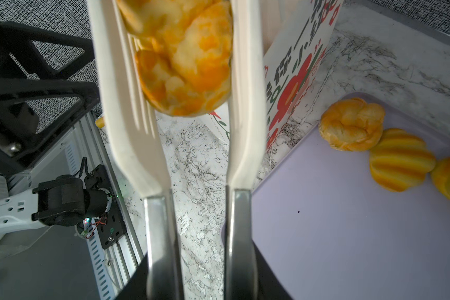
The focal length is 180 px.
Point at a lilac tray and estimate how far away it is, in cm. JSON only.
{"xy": [349, 240], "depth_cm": 28.2}
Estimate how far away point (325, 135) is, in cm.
31.1
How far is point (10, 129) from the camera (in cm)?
12.0
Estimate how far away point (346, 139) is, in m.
0.284
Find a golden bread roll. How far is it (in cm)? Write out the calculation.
Pixel: (351, 126)
Opposite edges: (347, 150), (354, 98)
Span in pixels = √((354 − 347)² + (150 − 98)²) = 52 px
Actual span ≈ 8.2 cm
Distance = focal length × actual span / span in pixels = 180 × 8.2 / 52 = 28.4 cm
